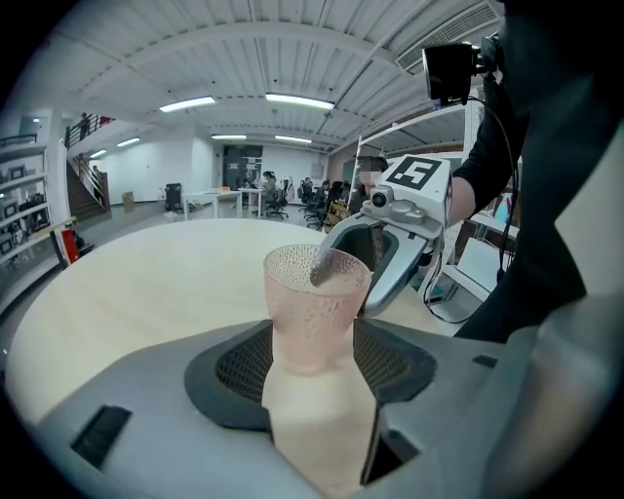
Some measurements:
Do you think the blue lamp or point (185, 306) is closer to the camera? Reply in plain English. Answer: No blue lamp in view, so I can't say.
